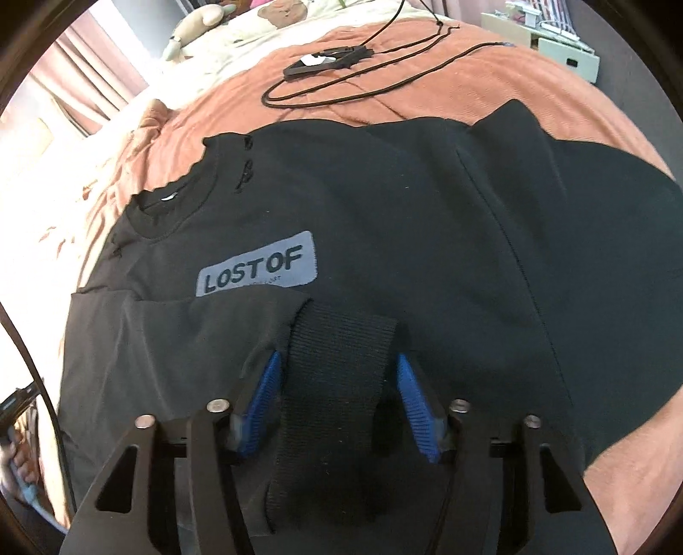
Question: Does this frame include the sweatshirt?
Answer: Yes

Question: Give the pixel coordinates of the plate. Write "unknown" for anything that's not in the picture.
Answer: unknown

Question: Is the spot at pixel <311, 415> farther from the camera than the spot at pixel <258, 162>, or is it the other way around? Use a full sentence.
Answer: Between the spot at pixel <311, 415> and the spot at pixel <258, 162>, the more distant from the lens is the spot at pixel <258, 162>.

